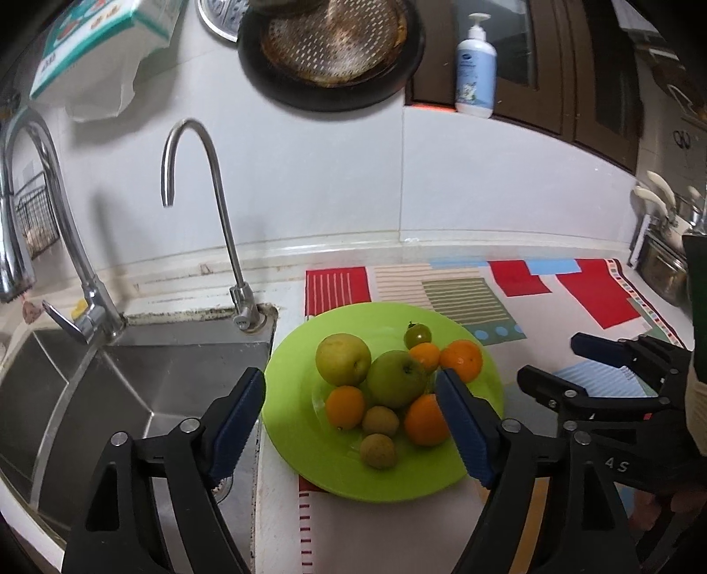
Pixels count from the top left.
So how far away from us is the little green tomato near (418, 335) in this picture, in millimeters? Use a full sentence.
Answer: Seen from the camera, the little green tomato near (418, 335) lies at a depth of 264 mm.
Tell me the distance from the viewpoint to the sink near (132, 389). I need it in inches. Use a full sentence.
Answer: The z-distance from the camera to the sink near (132, 389) is 10.1 in.
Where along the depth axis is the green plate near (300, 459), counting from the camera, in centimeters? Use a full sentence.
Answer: The camera sees the green plate near (300, 459) at a depth of 17.3 cm.
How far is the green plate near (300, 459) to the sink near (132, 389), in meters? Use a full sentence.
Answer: The Euclidean distance from the green plate near (300, 459) to the sink near (132, 389) measures 0.264 m.
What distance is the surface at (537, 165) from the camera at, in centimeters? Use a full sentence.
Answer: From the lens, the surface at (537, 165) is about 33.4 cm away.
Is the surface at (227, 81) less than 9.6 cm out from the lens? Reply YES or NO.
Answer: NO
